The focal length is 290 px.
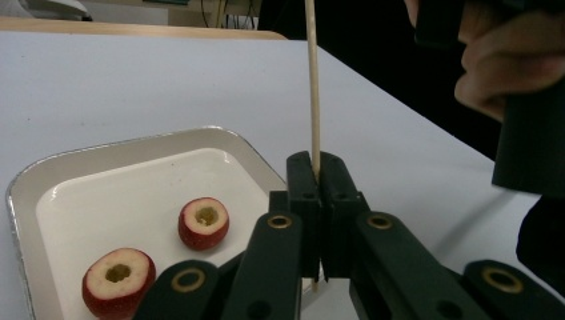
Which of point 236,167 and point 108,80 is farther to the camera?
point 108,80

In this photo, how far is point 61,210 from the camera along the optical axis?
17.0cm

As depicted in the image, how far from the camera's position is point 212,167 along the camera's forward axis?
0.231 meters

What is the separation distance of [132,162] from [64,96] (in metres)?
0.105

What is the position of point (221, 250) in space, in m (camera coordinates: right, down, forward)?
(-0.038, 0.056, 0.179)

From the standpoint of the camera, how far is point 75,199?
0.582 feet

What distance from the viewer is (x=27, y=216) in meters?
0.155

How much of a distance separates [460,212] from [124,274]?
0.289 meters

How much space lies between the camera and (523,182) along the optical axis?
10.8cm

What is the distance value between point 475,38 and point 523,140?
47 millimetres

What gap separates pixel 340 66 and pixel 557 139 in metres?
0.448

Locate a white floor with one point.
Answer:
(53, 111)

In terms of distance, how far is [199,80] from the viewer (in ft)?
1.096

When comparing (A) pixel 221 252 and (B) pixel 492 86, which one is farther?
(A) pixel 221 252

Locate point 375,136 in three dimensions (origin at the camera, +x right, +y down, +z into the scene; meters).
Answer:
(0.113, -0.029, 0.354)

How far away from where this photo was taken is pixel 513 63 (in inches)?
4.13

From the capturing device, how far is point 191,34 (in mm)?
483

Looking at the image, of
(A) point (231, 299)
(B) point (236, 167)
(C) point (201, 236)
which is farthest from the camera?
(B) point (236, 167)
